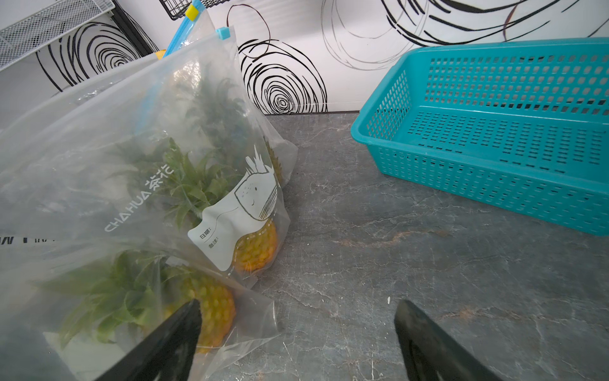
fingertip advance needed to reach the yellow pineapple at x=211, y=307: 11.7cm
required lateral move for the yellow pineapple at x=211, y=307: left
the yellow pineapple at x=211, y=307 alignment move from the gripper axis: 11.3cm left and 15.9cm down
